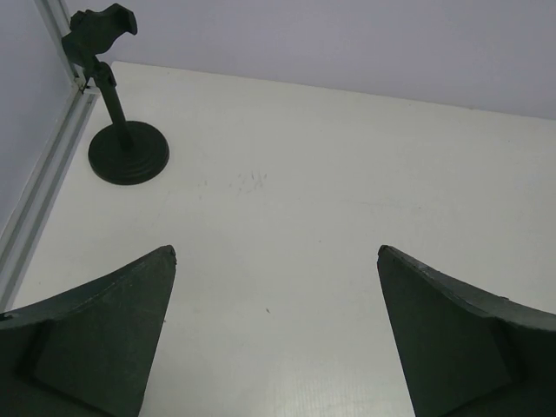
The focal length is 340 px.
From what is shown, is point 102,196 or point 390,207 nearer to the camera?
point 102,196

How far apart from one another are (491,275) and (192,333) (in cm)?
42.5

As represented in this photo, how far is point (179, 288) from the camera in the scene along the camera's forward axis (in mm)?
418

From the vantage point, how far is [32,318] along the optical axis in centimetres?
7.2

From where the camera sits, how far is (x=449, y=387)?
0.284 ft

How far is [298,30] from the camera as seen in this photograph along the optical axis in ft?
1.83

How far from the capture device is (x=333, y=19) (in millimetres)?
540

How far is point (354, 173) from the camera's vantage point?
0.55 metres

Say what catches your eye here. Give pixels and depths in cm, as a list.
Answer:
- metal rail (48,191): 48.5 cm
- phone stand (129,155): 48.7 cm

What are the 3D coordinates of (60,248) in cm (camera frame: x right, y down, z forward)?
(-27.4, 4.4, 42.2)

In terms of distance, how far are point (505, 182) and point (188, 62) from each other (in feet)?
1.98

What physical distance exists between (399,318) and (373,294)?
34.6cm

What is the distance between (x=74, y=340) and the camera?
3.01 inches

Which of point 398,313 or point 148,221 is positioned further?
point 148,221

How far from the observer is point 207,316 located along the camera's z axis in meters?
0.41

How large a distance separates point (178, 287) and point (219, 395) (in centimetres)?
13.2

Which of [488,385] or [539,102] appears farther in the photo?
[539,102]

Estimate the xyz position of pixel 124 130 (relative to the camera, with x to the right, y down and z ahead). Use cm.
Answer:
(-21.3, -11.4, 46.6)
